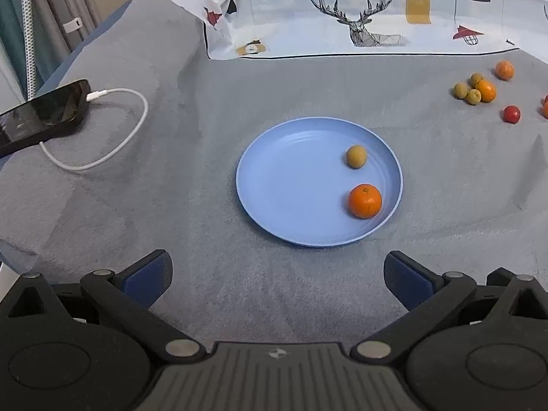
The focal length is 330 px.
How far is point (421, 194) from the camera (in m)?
0.370
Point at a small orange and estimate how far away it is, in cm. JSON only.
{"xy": [363, 199], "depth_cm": 34.2}
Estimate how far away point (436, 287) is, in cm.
9.3
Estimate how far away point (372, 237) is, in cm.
33.9
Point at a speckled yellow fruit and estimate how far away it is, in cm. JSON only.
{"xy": [356, 155], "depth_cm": 39.2}
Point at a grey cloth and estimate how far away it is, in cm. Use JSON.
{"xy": [495, 193], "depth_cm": 35.3}
